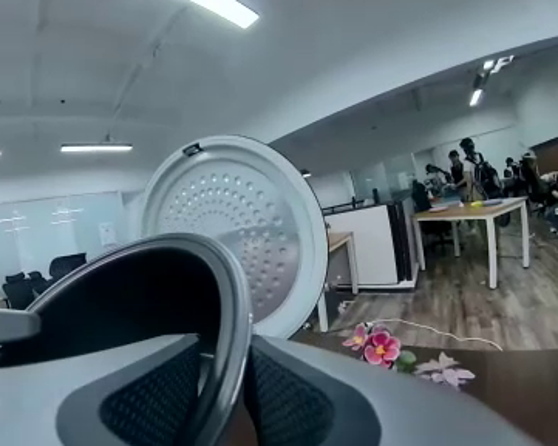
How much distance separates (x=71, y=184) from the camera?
3473 millimetres

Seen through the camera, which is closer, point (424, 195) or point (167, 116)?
point (424, 195)

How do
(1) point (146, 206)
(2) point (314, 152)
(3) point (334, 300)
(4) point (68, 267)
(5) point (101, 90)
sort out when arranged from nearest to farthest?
(1) point (146, 206) < (4) point (68, 267) < (3) point (334, 300) < (5) point (101, 90) < (2) point (314, 152)

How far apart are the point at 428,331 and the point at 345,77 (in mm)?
2624

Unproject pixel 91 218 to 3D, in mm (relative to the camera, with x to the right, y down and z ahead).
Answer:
(-3755, -93, 3783)

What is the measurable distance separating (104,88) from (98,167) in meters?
1.859

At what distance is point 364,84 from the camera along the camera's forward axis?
2.393m

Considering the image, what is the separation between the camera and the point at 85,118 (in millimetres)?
3033

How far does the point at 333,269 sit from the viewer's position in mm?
2811

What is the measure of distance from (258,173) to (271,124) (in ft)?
10.414

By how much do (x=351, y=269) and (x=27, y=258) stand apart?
5286 mm

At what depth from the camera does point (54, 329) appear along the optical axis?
12.5 centimetres

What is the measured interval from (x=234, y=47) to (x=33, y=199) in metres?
4.473

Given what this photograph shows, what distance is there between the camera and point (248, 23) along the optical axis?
1658 mm

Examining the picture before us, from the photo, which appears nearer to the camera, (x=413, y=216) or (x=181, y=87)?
(x=413, y=216)

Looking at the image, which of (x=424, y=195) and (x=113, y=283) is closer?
(x=113, y=283)

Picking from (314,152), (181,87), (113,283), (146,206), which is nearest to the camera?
(113,283)

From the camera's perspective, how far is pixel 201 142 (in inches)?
10.33

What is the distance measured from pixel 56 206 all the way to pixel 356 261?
519.8 centimetres

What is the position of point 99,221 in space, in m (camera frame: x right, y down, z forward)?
(-3.641, -0.029, 3.898)

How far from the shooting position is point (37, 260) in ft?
9.311

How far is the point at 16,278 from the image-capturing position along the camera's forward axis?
2.291 m

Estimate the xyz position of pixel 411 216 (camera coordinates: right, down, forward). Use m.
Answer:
(1.693, -0.075, 2.899)
